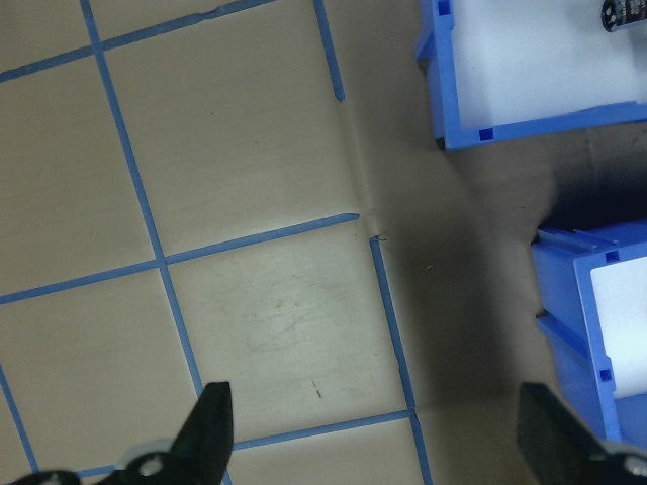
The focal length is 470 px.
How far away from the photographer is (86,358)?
0.559m

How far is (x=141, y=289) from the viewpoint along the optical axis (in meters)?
0.540

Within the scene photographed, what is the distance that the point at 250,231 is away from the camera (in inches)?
20.45

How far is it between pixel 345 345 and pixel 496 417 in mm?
191

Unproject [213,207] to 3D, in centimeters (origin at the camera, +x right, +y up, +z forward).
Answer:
(-12.6, 3.9, 51.8)

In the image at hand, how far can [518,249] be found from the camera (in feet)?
1.640

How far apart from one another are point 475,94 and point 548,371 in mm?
311

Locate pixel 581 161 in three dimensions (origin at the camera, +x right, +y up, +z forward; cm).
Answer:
(26.1, 8.4, 48.1)

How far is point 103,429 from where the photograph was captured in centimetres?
57.2

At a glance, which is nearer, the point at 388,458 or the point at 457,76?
the point at 457,76

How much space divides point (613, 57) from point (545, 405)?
446 millimetres

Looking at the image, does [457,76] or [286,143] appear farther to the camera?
[286,143]

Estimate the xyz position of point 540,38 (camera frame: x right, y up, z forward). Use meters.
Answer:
(0.204, 0.196, 0.449)

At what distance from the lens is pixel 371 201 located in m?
0.504

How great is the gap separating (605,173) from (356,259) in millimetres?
272

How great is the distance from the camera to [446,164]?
0.492m

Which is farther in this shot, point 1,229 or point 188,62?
point 1,229

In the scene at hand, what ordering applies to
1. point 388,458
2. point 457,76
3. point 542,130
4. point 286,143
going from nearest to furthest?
point 542,130
point 457,76
point 286,143
point 388,458

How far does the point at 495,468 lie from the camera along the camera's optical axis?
54.2 cm

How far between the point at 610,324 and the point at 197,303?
0.449 metres

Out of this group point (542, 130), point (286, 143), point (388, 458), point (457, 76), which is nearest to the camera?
point (542, 130)

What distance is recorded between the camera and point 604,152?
47.8cm

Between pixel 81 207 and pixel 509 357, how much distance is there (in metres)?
0.509
